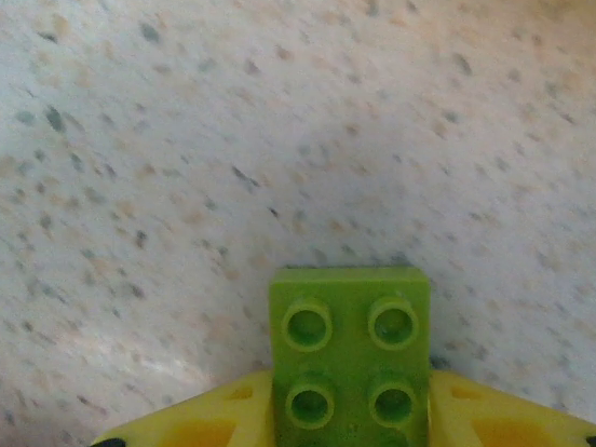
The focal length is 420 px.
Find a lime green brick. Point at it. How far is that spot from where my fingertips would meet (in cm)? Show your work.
Where the fingertips would meet: pixel (352, 395), depth ≈ 9.3 cm
Lime green brick: pixel (348, 326), depth ≈ 8.0 cm
Forward = object depth - fingertip depth = 8.0 - 9.3 = -1.3 cm
Right of the fingertips ≈ -0.1 cm
Down from the fingertips ≈ -1.8 cm
Total distance = sqrt(forward^2 + right^2 + down^2) = sqrt((-1.3)^2 + (-0.1)^2 + (-1.8)^2) = 2.2 cm
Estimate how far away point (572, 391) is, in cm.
10.0
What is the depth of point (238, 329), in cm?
9.4
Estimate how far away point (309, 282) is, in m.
0.08
